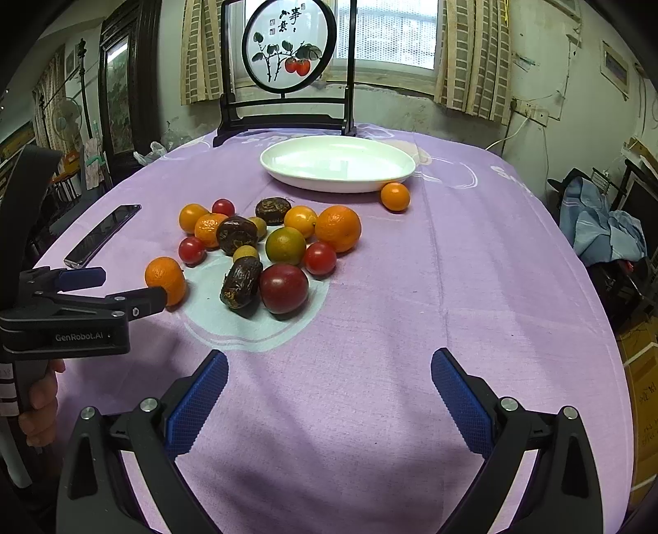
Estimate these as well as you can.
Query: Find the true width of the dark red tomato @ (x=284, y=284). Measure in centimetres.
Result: About 3.6 centimetres across.
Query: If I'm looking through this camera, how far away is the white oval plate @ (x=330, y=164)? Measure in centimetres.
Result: Estimated at 41.4 centimetres.
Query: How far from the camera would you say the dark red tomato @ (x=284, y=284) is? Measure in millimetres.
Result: About 179 millimetres.
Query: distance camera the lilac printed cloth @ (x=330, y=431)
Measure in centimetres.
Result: Close to 13.5 centimetres.
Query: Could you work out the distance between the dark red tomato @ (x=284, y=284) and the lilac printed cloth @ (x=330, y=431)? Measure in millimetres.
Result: The distance is about 105 millimetres.
